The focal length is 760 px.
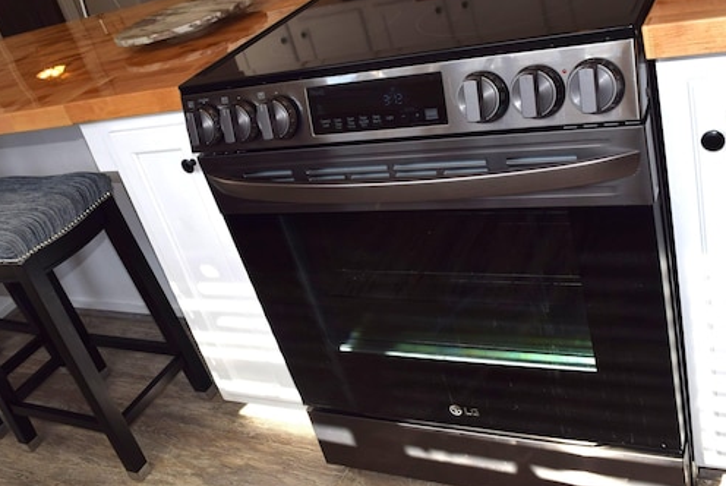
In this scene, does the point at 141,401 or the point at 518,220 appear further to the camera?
the point at 141,401

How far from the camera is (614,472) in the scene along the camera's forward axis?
1.46 meters

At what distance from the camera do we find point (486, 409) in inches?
59.9

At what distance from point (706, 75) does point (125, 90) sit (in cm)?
108

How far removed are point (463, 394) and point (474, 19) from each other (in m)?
0.73

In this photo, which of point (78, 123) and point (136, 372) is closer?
point (78, 123)

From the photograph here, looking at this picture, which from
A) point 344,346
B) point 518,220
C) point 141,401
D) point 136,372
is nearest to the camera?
point 518,220

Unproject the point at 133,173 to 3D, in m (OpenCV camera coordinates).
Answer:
(-0.51, -0.16, 1.70)

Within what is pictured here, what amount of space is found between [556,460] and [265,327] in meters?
0.73

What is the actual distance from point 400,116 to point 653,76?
1.26ft

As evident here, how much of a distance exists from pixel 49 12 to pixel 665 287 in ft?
22.7

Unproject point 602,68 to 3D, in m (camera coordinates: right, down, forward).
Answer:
(0.33, -0.24, 1.03)

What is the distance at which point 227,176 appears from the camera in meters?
1.44

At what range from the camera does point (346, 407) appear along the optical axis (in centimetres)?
172

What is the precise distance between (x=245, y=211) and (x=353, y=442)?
62 cm

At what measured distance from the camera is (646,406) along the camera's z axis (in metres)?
1.34

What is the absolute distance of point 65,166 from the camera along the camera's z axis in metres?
2.34

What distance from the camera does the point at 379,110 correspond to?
1223 mm

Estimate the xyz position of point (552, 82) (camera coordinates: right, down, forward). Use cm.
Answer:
(27, -23, 107)

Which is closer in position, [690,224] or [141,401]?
[690,224]

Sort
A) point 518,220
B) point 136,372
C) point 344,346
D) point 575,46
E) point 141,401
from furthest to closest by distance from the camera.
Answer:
point 136,372 > point 141,401 > point 344,346 > point 518,220 > point 575,46

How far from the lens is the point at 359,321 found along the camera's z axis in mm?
1562

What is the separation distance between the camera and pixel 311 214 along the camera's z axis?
143 centimetres
